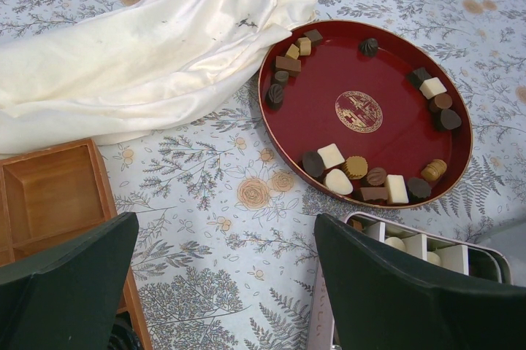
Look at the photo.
**Question:** Which side border of the image, right or left, has less space between it and the red plate @ <344, 79>?
**Answer:** right

**Question:** To slide the cream cloth @ <118, 76> to the nearest side edge of the photo, which way should it move, left or right?
**Answer:** left

